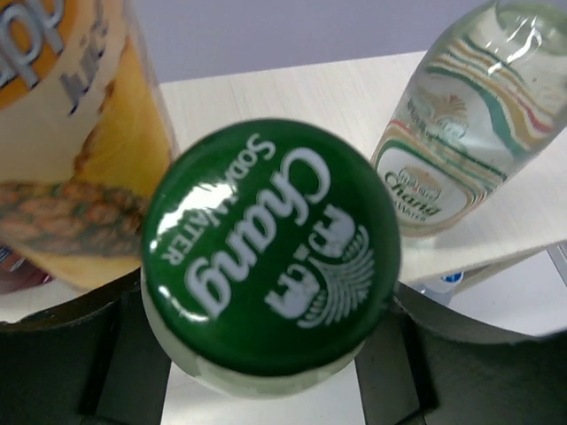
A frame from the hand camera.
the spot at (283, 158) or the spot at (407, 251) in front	The spot at (283, 158).
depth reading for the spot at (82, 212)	10.7 centimetres.
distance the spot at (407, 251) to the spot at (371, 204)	14.5 centimetres.
